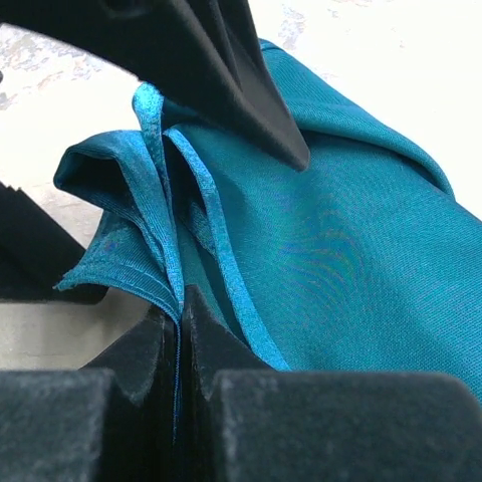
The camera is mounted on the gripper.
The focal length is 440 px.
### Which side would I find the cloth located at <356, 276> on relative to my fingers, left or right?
Right.

